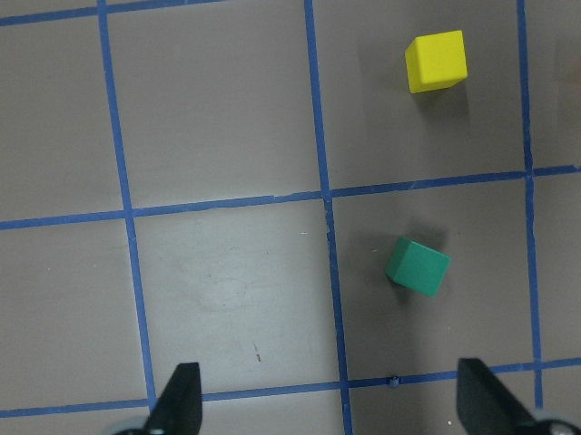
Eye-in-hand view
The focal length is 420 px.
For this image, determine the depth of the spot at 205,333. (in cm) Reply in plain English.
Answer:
From the viewpoint of this photo, the spot at 205,333 is 51.8 cm away.
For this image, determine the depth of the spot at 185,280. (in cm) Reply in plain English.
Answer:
From the viewpoint of this photo, the spot at 185,280 is 51.3 cm away.
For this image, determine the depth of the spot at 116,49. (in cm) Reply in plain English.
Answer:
From the viewpoint of this photo, the spot at 116,49 is 49.0 cm away.
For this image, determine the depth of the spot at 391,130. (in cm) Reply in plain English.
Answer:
From the viewpoint of this photo, the spot at 391,130 is 49.7 cm away.
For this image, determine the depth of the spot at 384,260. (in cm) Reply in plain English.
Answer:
From the viewpoint of this photo, the spot at 384,260 is 51.0 cm away.
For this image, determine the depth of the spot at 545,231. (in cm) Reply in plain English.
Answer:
From the viewpoint of this photo, the spot at 545,231 is 50.7 cm away.
